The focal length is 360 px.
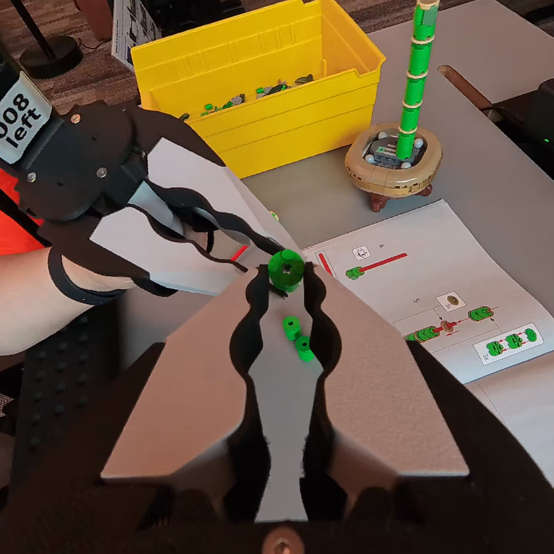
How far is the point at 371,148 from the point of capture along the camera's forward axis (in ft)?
1.296

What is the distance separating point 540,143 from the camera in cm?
42.6

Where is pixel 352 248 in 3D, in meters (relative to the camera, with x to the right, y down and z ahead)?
(0.084, -0.029, 0.391)

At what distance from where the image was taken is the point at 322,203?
1.438ft

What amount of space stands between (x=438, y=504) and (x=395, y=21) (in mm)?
2622

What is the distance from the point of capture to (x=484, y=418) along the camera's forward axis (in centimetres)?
7.1

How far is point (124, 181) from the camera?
200mm

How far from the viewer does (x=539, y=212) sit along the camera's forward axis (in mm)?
375

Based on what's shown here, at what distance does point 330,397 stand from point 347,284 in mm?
297

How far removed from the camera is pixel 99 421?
73mm

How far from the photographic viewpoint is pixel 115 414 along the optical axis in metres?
0.075

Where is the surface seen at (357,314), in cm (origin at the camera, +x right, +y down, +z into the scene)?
(2.4, 1.1, 10.4)

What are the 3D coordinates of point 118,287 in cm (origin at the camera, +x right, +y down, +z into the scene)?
(-12.4, 1.0, 28.7)

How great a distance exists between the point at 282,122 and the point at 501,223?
0.268 metres

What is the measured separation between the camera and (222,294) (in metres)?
0.116
